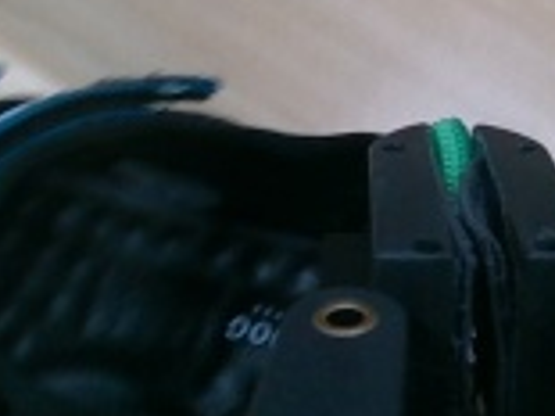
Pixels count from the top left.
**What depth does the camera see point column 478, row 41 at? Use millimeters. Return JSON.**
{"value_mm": 241}

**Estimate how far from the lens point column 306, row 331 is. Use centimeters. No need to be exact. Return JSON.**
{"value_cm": 7}

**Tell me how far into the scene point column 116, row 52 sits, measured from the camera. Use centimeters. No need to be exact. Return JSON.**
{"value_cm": 24}

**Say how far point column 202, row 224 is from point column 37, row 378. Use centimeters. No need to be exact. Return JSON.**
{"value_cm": 4}

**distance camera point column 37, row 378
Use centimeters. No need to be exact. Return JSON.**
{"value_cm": 15}

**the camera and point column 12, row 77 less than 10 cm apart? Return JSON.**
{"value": false}

